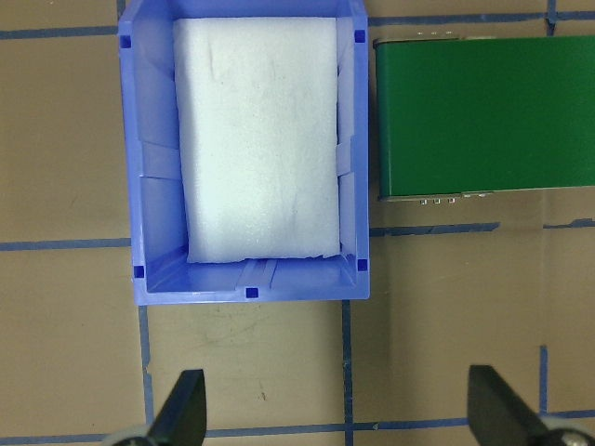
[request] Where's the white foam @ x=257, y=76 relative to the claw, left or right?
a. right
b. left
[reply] b
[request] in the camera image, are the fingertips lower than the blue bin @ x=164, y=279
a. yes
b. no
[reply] a
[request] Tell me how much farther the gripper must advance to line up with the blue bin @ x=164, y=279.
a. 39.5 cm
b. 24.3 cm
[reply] b
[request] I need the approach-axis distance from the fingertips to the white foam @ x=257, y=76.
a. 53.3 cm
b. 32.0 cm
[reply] b
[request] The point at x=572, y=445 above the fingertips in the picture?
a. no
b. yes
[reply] a
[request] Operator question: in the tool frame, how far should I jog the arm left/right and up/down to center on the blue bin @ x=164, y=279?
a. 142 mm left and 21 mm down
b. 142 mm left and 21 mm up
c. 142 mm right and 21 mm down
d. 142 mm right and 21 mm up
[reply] a
